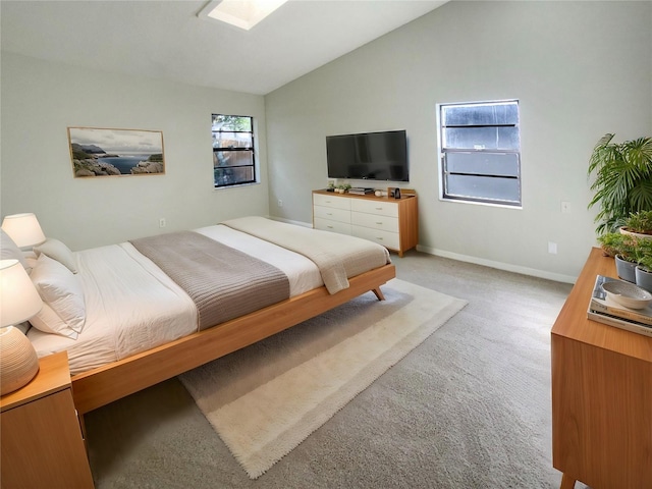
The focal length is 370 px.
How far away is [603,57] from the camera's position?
311 cm

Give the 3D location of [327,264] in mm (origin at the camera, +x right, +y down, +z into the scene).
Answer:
(12, 152, 2785)

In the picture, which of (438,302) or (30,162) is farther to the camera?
(30,162)

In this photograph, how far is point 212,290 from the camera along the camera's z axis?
2230mm

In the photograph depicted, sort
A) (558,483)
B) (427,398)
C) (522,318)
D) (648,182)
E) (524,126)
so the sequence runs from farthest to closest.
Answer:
(524,126) → (522,318) → (648,182) → (427,398) → (558,483)

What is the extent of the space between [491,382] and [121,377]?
2.04m

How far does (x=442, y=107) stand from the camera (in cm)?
437

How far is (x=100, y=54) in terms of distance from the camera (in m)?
4.20

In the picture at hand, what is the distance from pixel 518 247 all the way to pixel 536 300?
82cm

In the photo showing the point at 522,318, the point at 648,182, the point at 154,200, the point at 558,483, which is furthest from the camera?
the point at 154,200

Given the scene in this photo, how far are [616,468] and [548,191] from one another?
116 inches

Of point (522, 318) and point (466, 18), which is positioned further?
point (466, 18)

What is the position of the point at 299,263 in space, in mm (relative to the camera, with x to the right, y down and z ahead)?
(-203, 141, 2740)

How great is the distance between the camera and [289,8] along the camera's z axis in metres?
3.76

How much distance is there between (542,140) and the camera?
3580 mm

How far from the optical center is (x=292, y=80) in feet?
19.8

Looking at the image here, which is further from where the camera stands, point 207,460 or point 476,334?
point 476,334

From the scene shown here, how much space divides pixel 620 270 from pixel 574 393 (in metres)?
0.85

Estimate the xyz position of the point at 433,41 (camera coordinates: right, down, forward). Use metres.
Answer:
(1.24, -2.35, 4.21)

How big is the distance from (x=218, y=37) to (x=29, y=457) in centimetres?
427

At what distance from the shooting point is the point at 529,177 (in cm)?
374

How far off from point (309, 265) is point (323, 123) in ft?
12.0

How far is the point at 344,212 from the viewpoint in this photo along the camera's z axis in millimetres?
5250
